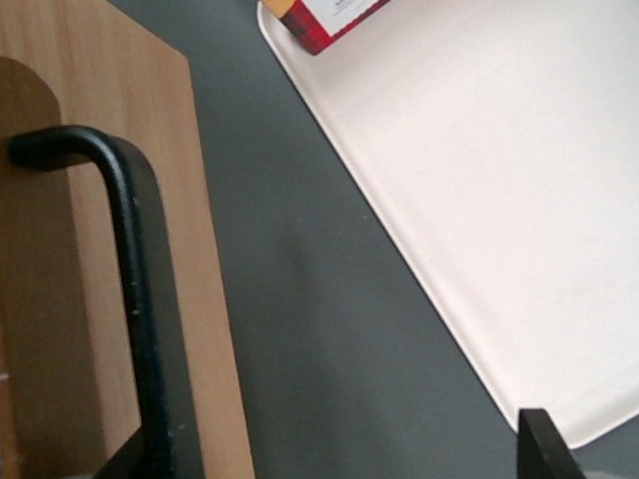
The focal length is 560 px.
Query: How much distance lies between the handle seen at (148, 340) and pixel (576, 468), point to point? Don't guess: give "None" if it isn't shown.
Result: ~3.6 inches
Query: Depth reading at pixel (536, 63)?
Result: It's roughly 14.1 inches from the lens.
